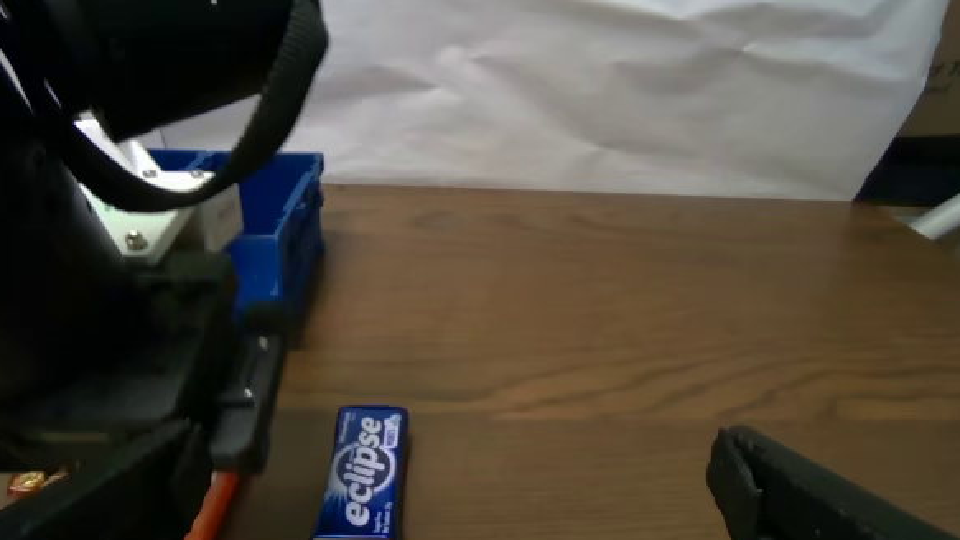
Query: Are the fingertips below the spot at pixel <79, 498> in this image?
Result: no
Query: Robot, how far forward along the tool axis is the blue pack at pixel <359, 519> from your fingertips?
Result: 0.08 meters
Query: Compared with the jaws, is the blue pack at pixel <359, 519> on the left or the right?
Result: left
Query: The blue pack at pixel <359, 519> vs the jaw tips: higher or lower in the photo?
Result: lower
